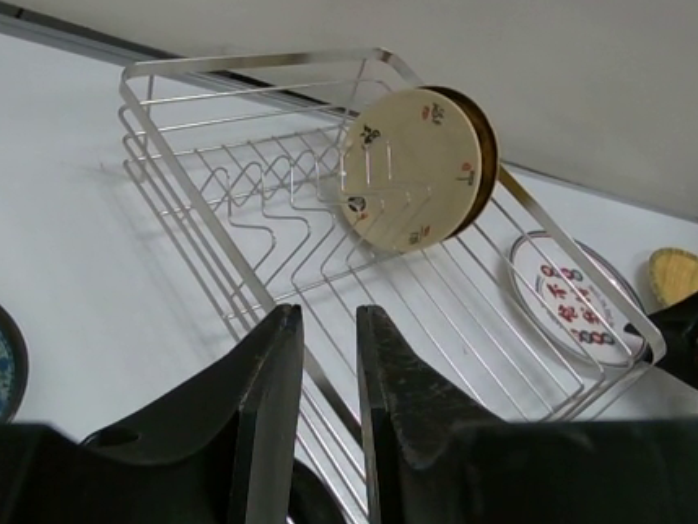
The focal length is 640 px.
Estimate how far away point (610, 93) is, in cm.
80.9
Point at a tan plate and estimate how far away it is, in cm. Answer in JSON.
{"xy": [680, 274], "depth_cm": 80.8}
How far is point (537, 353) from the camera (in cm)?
61.9
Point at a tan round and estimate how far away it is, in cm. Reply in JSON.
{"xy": [409, 147], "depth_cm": 59.0}
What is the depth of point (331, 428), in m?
0.463
